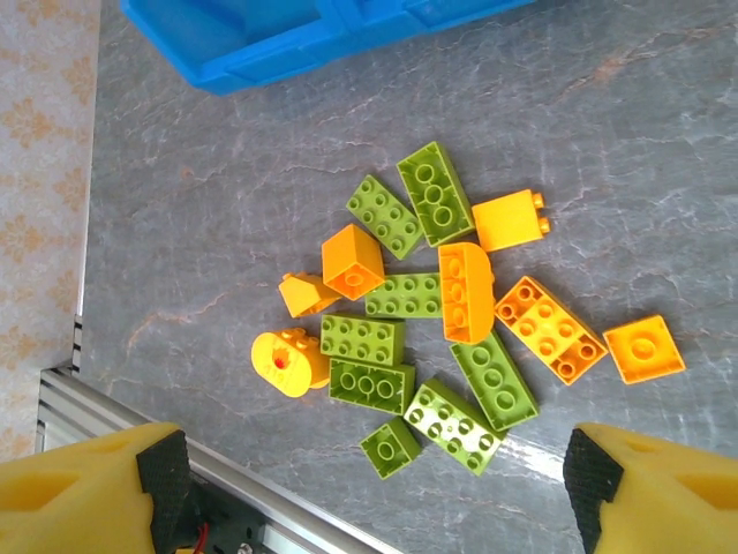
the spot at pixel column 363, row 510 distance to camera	36 centimeters
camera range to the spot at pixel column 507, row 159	30 centimeters
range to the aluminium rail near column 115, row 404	53 centimeters
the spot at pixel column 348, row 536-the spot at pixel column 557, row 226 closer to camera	The spot at pixel column 557, row 226
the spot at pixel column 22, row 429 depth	61 centimeters
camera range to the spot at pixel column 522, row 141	29 centimeters
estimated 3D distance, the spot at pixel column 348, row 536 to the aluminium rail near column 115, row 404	33 centimeters
